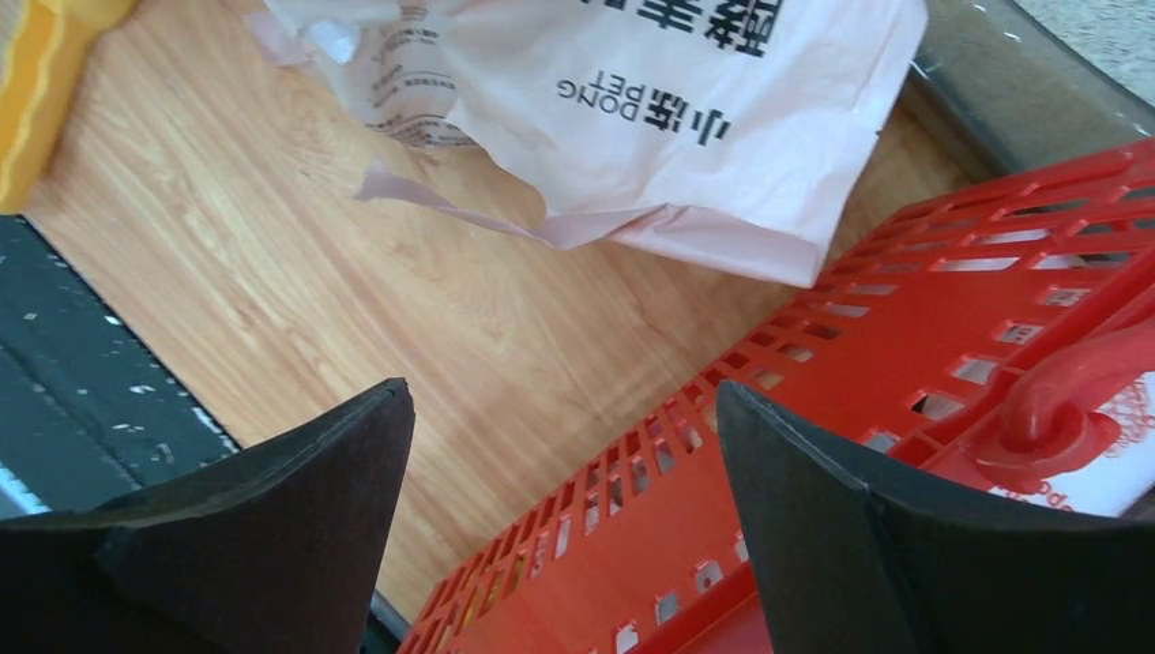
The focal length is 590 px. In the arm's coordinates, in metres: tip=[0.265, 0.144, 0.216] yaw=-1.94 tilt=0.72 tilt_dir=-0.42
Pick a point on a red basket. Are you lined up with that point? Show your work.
Red basket: pixel (1004, 271)
Going straight down, the gripper lands at: (553, 299)
Offset right in the image ≈ 0.150 m
Offset up in the image ≈ 0.026 m
Image right, in the arm's axes = (cos(yaw), sin(yaw)) = (cos(-1.94), sin(-1.94)) = (-0.361, -0.933)
Image up, in the arm's axes = (-sin(yaw), cos(yaw)) = (0.933, -0.361)
Move = offset right × image right + offset up × image up = 0.150 × (-0.361, -0.933) + 0.026 × (0.933, -0.361) = (-0.030, -0.149) m
Goal = tip + move = (0.265, 0.144) + (-0.030, -0.149) = (0.235, -0.005) m
Distance to move = √((-0.030)² + (-0.149)²) = 0.152 m
Lined up (within 0.02 m)? 0.152 ≥ 0.02, so no
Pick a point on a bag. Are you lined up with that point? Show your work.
Bag: pixel (684, 115)
Going straight down, the gripper lands at: (553, 299)
Offset right in the image ≈ 0.051 m
Offset up in the image ≈ 0.083 m
Image right, in the arm's axes = (cos(yaw), sin(yaw)) = (cos(-1.94), sin(-1.94)) = (-0.361, -0.933)
Image up, in the arm's axes = (-sin(yaw), cos(yaw)) = (0.933, -0.361)
Move = offset right × image right + offset up × image up = 0.051 × (-0.361, -0.933) + 0.083 × (0.933, -0.361) = (0.059, -0.078) m
Goal = tip + move = (0.265, 0.144) + (0.059, -0.078) = (0.324, 0.066) m
Distance to move = √(0.059² + (-0.078)²) = 0.098 m
Lined up (within 0.02 m)? 0.098 ≥ 0.02, so no
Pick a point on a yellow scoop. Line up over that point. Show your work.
Yellow scoop: pixel (30, 94)
Going straight down, the gripper lands at: (553, 299)
Offset right in the image ≈ -0.278 m
Offset up in the image ≈ 0.117 m
Image right, in the arm's axes = (cos(yaw), sin(yaw)) = (cos(-1.94), sin(-1.94)) = (-0.361, -0.933)
Image up, in the arm's axes = (-sin(yaw), cos(yaw)) = (0.933, -0.361)
Move = offset right × image right + offset up × image up = -0.278 × (-0.361, -0.933) + 0.117 × (0.933, -0.361) = (0.210, 0.217) m
Goal = tip + move = (0.265, 0.144) + (0.210, 0.217) = (0.475, 0.361) m
Distance to move = √(0.210² + 0.217²) = 0.302 m
Lined up already (within 0.02 m)? 0.302 ≥ 0.02, so no
